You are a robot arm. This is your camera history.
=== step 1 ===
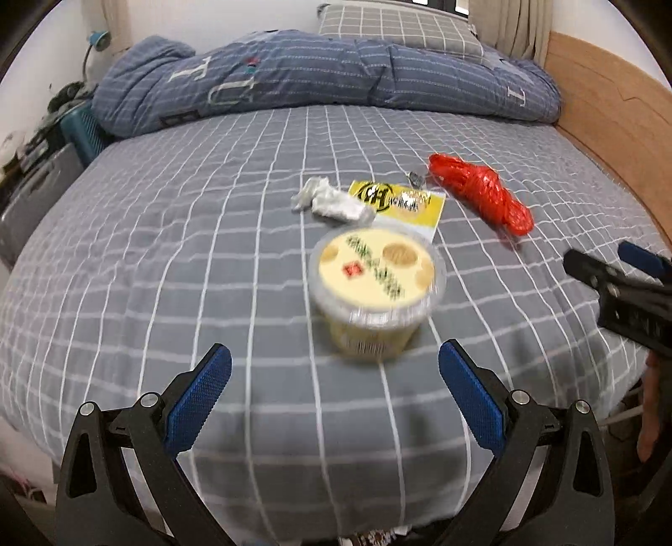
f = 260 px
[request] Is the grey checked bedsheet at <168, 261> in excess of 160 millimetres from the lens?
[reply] Yes
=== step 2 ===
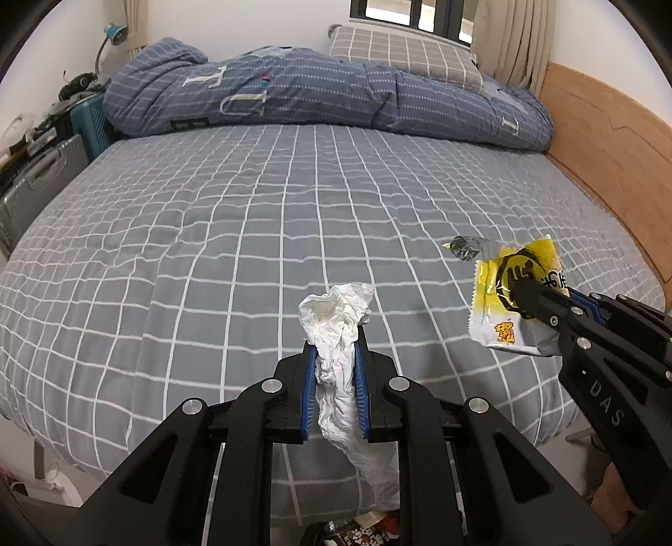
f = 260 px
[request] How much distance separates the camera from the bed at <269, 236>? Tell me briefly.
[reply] About 304 millimetres.
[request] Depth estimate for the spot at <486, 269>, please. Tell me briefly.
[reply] Approximately 144 millimetres.
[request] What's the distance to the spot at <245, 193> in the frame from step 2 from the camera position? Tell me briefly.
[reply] Estimated at 372 millimetres.
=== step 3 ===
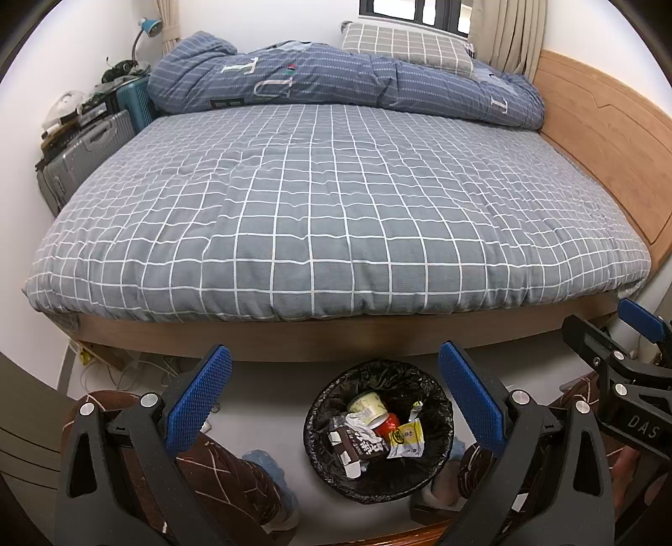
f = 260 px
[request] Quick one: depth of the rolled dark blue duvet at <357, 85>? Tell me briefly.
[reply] 762 millimetres, roughly.
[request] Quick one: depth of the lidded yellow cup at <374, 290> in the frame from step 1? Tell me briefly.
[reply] About 141 millimetres.
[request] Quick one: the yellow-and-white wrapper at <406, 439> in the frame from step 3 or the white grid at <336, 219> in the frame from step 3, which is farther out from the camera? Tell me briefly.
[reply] The yellow-and-white wrapper is farther.
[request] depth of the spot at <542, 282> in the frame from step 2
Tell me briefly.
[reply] It's about 108 millimetres away.
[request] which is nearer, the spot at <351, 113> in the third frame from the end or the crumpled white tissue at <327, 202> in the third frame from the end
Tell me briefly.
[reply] Going with the crumpled white tissue at <327, 202> in the third frame from the end.
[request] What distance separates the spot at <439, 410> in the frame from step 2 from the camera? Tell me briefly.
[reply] 63 millimetres or so.
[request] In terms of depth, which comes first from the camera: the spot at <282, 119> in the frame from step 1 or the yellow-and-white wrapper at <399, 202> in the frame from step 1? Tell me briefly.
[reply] The yellow-and-white wrapper at <399, 202> in the frame from step 1 is the nearer one.
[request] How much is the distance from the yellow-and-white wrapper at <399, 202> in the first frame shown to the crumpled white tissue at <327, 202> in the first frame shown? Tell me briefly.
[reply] Estimated: 81 millimetres.
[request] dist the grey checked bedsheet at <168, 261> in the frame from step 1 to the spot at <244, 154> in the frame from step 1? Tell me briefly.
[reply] I get 276 millimetres.
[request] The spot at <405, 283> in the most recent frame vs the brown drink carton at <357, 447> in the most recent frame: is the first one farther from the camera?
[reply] No
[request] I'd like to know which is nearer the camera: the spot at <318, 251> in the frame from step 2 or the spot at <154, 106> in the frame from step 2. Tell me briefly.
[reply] The spot at <318, 251> in the frame from step 2, I think.
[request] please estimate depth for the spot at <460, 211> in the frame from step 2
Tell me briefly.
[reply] 389 millimetres, roughly.
